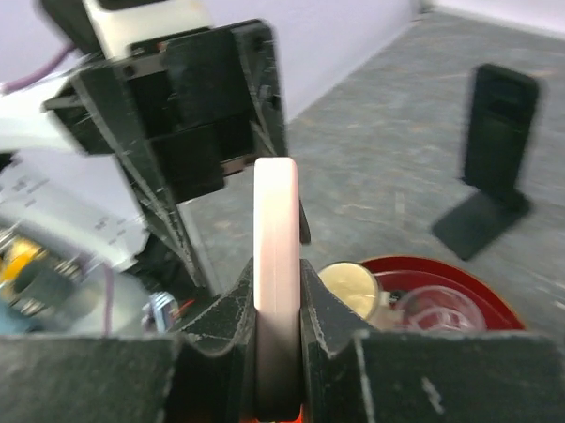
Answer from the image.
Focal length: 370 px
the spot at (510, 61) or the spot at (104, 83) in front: spot at (104, 83)
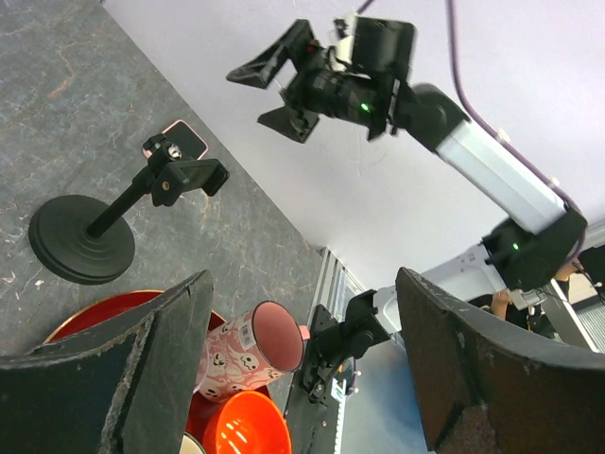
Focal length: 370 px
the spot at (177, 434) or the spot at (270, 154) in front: spot at (177, 434)
